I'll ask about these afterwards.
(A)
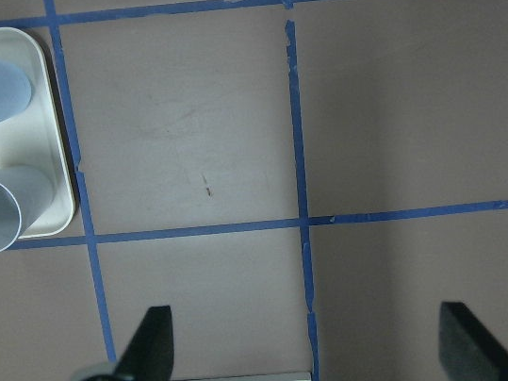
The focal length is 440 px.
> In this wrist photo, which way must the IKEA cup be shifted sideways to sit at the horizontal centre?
right
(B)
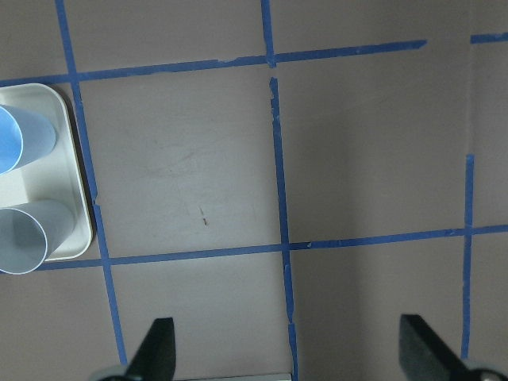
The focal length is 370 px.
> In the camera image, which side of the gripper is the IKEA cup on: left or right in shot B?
left
